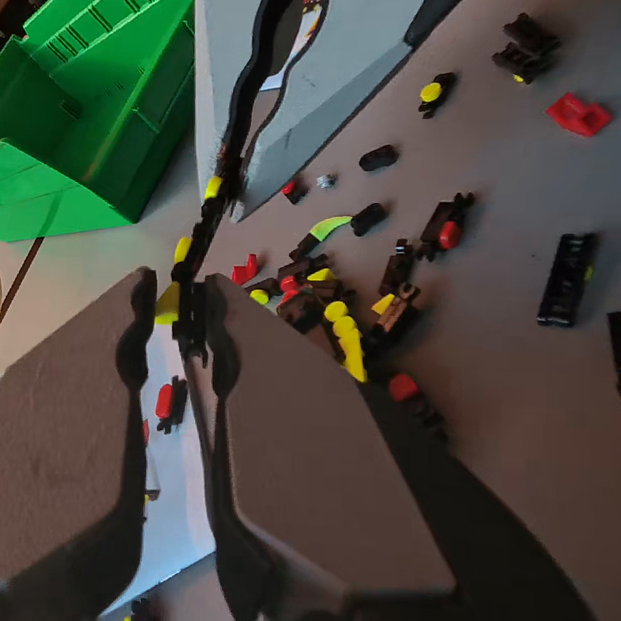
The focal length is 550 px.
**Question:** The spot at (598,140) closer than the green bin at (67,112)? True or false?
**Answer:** True.

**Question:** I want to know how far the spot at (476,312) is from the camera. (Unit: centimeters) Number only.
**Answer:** 19.3

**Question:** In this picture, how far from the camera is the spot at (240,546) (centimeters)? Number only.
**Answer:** 7.0

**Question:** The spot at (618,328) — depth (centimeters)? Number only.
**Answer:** 16.0

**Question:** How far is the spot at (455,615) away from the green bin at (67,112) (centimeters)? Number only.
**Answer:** 64.4

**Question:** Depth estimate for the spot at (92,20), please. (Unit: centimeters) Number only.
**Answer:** 47.7

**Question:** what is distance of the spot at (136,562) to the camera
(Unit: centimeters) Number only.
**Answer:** 7.5

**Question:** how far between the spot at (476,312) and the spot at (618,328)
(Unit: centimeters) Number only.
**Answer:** 4.1

